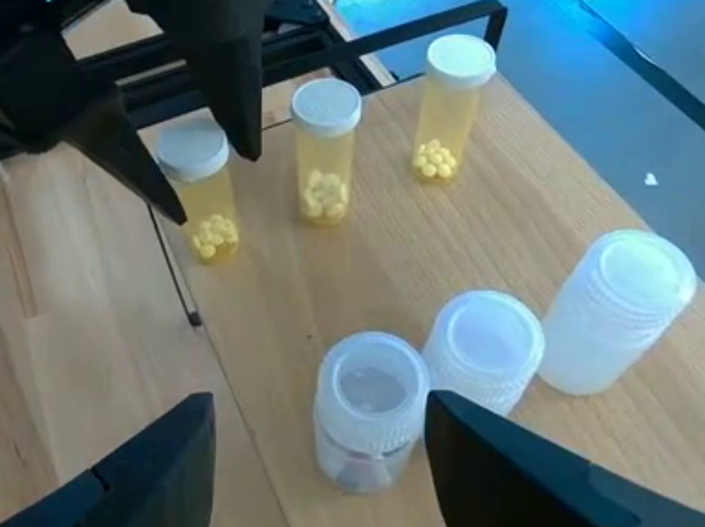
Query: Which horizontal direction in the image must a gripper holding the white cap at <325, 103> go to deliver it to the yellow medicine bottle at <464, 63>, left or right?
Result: Right.
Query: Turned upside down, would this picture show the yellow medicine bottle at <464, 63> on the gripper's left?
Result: Yes.
